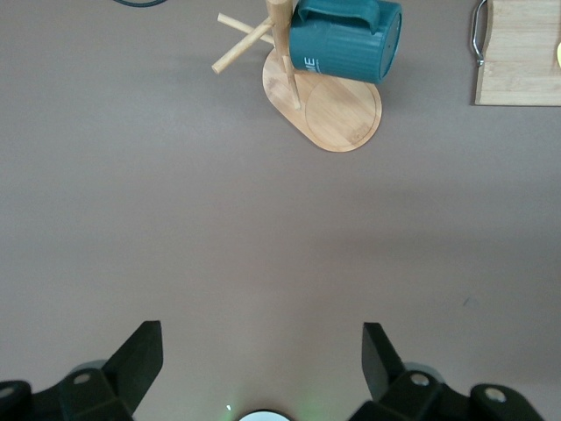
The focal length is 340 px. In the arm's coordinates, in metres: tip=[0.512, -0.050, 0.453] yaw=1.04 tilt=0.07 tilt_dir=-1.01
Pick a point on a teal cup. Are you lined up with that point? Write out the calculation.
Teal cup: at (344, 39)
Where the gripper would land: (286, 209)
Offset right in the picture ≈ 0.066 m
Offset up in the picture ≈ 0.203 m
Picture right, in the arm's axes = (cos(yaw), sin(yaw)) = (cos(1.04), sin(1.04)) = (0.506, 0.862)
Picture up, in the arm's axes = (-sin(yaw), cos(yaw)) = (-0.862, 0.506)
Move = offset right · picture right + offset up · picture up = 0.066 · (0.506, 0.862) + 0.203 · (-0.862, 0.506) = (-0.142, 0.160) m
Target = tip + move = (0.512, -0.050) + (-0.142, 0.160) = (0.370, 0.110) m
Distance to move = √((-0.142)² + 0.160²) = 0.214 m
Lined up (within 0.02 m)? 0.214 ≥ 0.02, so no
